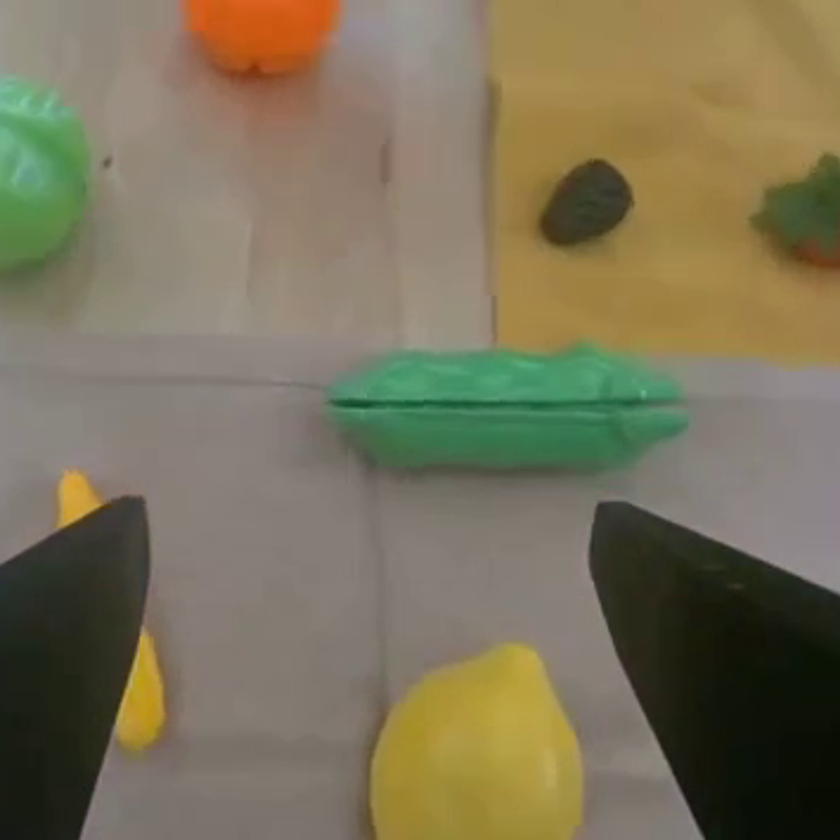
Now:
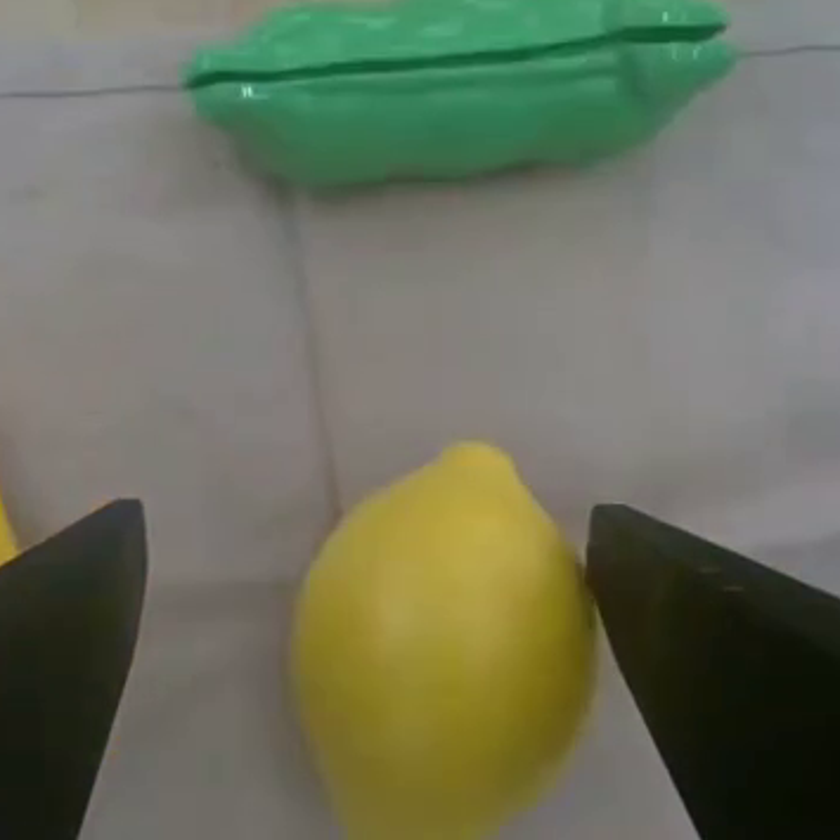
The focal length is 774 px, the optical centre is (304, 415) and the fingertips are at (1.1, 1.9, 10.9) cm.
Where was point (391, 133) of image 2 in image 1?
[455, 443]
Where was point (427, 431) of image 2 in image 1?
[458, 646]
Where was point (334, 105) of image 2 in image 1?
[422, 425]
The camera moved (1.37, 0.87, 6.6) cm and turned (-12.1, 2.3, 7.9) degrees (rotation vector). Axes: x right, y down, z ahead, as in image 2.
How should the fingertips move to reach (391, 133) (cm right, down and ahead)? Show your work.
Same point in image 1: (455, 443)
Lens distortion: small
Corrected for the turn = (455, 443) rotated by (12.1, -2.3, -7.9) degrees = (416, 260)
Disparity in y = 260 - 133 = 127 px
Pixels from centre = 260 - 415 = -155 px
Depth = (focal length × move down - pixels from centre × move ahead) / disparity = (774 × 0.87 - (-155) × 6.6) / 127 = (673.38 - (-1023)) / 127 = 1696.38 / 127 = 13.4 cm
Right of the camera = (x - centre x) × depth / focal length = (391 - 304) × 13.4 / 774 = 1.5 cm
Down from the camera = (y - centre y) × depth / focal length = (133 - 415) × 13.4 / 774 = -4.9 cm
From the fingertips = (right, down, depth) - fingertips = (1.5, -4.9, 13.4) - (1.1, 1.9, 10.9) = (0.4, -6.8, 2.5) cm
Between the fingers? no
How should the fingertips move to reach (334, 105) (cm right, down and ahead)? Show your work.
Same point in image 1: (422, 425)
Lens distortion: small
Corrected for the turn = (422, 425) rotated by (12.1, -2.3, -7.9) degrees = (381, 246)
Disparity in y = 246 - 105 = 141 px
Pixels from centre = 246 - 415 = -169 px
Depth = (focal length × move down - pixels from centre × move ahead) / disparity = (774 × 0.87 - (-169) × 6.6) / 141 = (673.38 - (-1115.4)) / 141 = 1788.78 / 141 = 12.7 cm
Right of the camera = (x - centre x) × depth / focal length = (334 - 304) × 12.7 / 774 = 0.5 cm
Down from the camera = (y - centre y) × depth / focal length = (105 - 415) × 12.7 / 774 = -5.1 cm
From the fingertips = (right, down, depth) - fingertips = (0.5, -5.1, 12.7) - (1.1, 1.9, 10.9) = (-0.6, -7.0, 1.8) cm
Between the fingers? no
